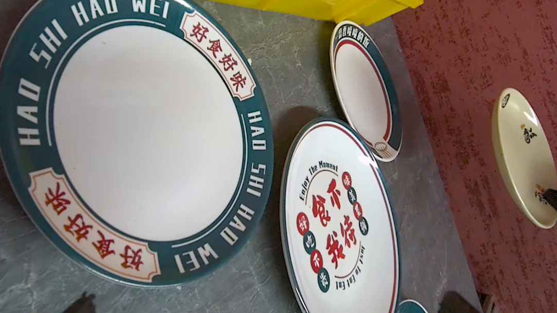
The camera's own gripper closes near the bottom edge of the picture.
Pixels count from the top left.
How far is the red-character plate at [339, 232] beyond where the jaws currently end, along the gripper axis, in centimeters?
19.7 cm

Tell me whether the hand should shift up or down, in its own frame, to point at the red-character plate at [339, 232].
down

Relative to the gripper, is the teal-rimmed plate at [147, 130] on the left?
yep

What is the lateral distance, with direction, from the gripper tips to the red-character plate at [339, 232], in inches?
2.8 in to the right

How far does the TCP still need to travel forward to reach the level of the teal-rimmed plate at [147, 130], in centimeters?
13.0 cm

